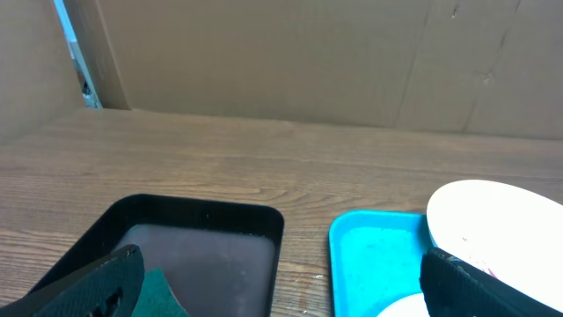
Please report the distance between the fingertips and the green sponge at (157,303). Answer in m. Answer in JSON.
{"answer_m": 0.180}
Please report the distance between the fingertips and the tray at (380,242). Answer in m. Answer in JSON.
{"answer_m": 0.258}
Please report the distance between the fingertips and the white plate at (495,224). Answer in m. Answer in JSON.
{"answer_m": 0.347}
